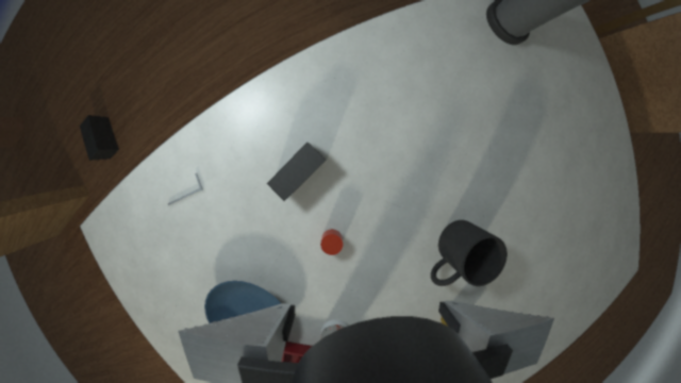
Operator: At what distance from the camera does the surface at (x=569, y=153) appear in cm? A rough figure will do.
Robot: That's 38cm.
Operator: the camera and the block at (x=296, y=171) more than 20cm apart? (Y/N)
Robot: Y.
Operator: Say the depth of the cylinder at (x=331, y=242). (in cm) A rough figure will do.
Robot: 36cm from the camera.
